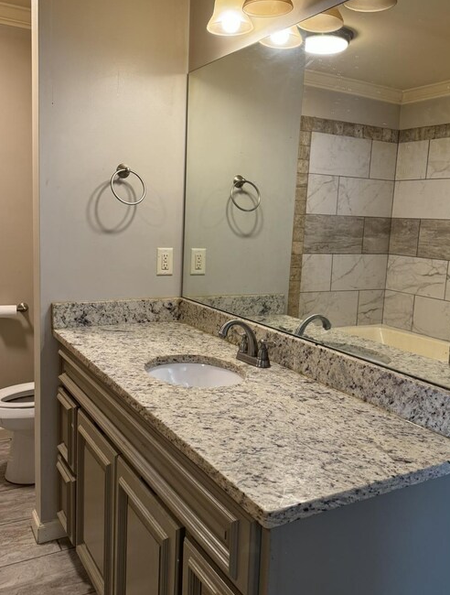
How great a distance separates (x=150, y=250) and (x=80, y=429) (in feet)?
2.55

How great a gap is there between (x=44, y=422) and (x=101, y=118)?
120 centimetres

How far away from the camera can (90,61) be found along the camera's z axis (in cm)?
203

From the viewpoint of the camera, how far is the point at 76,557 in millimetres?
2138

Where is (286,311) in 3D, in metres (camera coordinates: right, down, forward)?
(0.21, 0.05, 1.80)

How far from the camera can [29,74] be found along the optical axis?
297 cm

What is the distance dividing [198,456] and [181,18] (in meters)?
1.83

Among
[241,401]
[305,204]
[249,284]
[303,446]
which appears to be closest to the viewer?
[303,446]

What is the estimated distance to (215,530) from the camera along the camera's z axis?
3.47ft

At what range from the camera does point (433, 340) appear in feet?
4.13

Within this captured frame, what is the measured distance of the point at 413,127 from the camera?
4.28 ft

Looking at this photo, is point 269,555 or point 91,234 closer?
point 269,555

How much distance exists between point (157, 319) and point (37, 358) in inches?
19.4

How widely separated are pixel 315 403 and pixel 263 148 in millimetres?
985

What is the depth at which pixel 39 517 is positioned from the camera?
7.29 feet

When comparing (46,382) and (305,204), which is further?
(46,382)

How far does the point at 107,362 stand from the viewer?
5.45ft

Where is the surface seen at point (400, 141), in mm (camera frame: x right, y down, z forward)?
(438, -390, 1340)

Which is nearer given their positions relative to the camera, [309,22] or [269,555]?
[269,555]

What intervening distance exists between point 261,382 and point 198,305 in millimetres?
730

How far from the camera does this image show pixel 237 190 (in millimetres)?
2098

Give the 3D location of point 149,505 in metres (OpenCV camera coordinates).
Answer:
(-0.18, 0.50, 1.34)

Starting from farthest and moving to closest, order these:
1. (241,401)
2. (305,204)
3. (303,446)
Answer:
(305,204) → (241,401) → (303,446)
